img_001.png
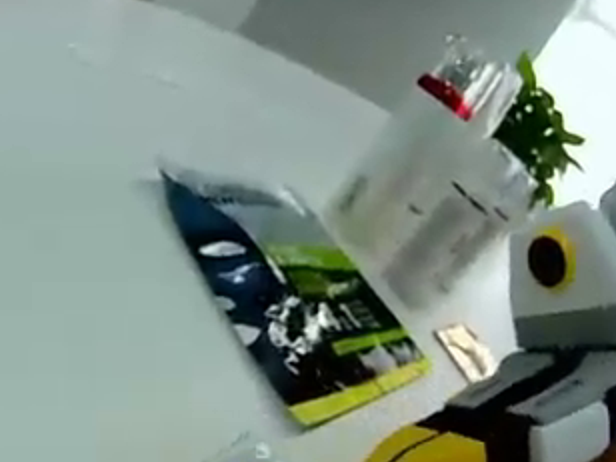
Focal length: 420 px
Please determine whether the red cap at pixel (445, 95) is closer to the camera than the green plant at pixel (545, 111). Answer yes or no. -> Yes
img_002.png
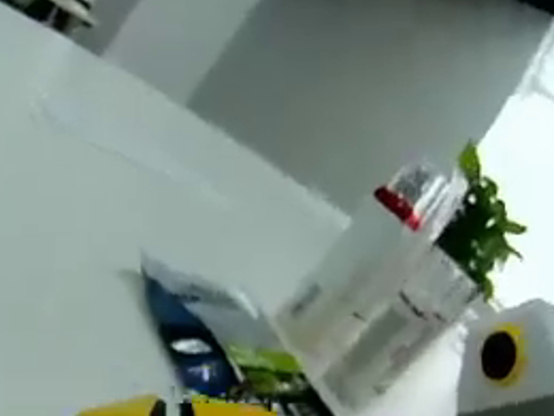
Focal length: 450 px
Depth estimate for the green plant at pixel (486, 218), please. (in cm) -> 96.0 cm
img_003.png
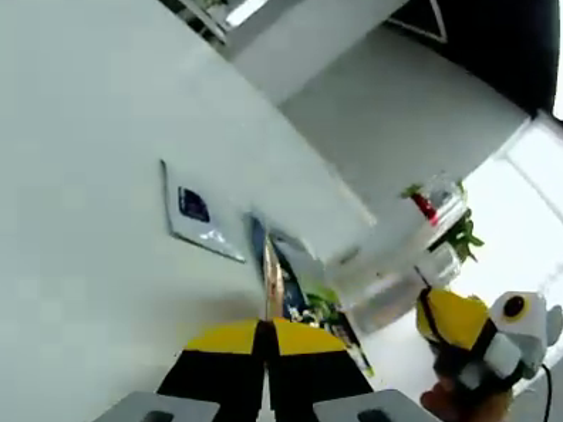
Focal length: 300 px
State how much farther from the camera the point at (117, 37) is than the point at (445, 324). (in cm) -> 9.1 cm
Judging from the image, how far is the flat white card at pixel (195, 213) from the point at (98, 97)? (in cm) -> 10.0 cm
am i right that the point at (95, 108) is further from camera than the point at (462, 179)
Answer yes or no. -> No
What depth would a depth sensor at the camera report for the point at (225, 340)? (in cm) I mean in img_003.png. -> 8.9 cm
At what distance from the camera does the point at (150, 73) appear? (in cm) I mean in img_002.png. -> 265.0 cm
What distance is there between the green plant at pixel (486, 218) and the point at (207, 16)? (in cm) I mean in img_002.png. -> 228.3 cm
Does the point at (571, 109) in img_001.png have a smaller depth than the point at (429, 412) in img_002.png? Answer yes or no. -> No
